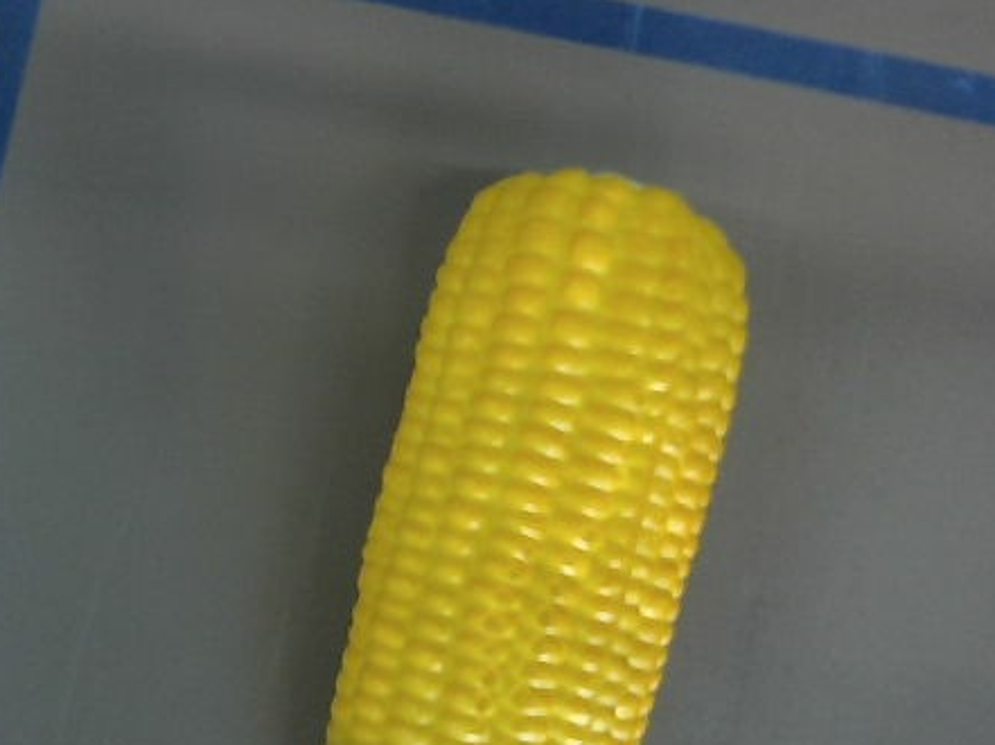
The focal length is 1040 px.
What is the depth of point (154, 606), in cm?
19.3
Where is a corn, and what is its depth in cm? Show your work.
Position in the image: (583, 335)
Endpoints: (364, 551), (671, 632)
Span in pixels = sqrt((671 - 364)^2 + (632 - 551)^2) = 318 px
Physical span: about 4.9 cm
Depth = focal length * physical span / span in pixels = 1040 * 4.9 / 318 = 16.0 cm
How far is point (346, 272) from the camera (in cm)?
19.7
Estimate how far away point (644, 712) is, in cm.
16.1
